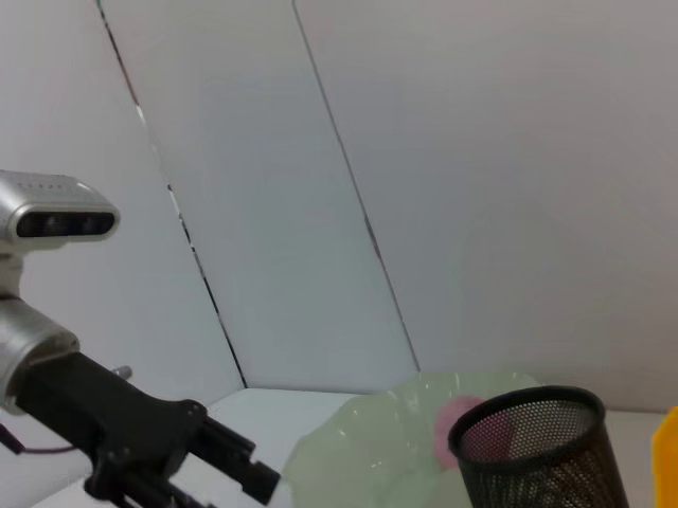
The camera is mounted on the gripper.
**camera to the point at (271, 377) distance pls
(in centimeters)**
around 95.8 centimeters

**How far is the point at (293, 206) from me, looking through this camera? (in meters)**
around 0.770 meters

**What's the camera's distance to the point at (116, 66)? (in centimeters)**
around 94.2 centimeters

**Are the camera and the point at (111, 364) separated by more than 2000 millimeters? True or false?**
false

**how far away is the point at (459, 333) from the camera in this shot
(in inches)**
around 25.4 inches

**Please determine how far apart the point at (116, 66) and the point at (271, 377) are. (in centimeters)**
around 51.0 centimeters

